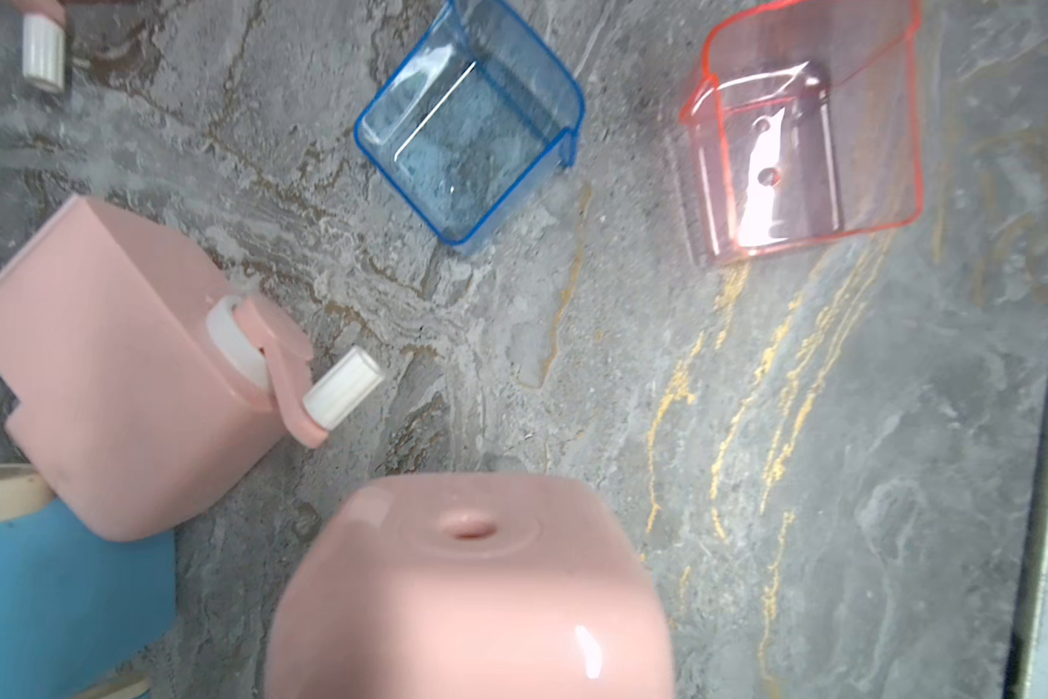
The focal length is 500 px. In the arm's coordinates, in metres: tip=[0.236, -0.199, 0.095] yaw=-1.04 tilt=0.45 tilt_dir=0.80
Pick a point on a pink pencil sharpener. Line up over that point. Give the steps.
Pink pencil sharpener: at (469, 672)
Where the gripper would land: (477, 698)
Gap right in the picture ~ 0.004 m
Gap up in the picture ~ 0.022 m
Picture right, in the arm's axes = (cos(yaw), sin(yaw)) = (cos(-1.04), sin(-1.04)) = (0.506, -0.862)
Picture up, in the arm's axes = (-sin(yaw), cos(yaw)) = (0.862, 0.506)
Move = gap right * picture right + gap up * picture up = 0.004 * (0.506, -0.862) + 0.022 * (0.862, 0.506) = (0.021, 0.008) m
Goal = tip + move = (0.236, -0.199) + (0.021, 0.008) = (0.257, -0.191) m
Length of the move = sqrt(0.021**2 + 0.008**2) = 0.022 m
Lined up already (within 0.02 m)? 0.022 >= 0.02, so no
